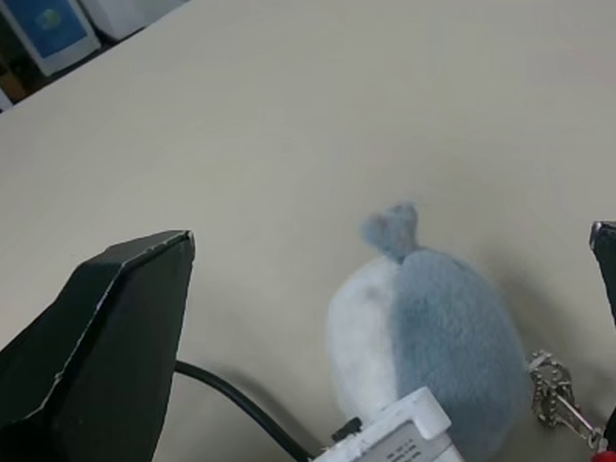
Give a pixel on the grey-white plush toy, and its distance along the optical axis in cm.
(429, 341), 19 centimetres

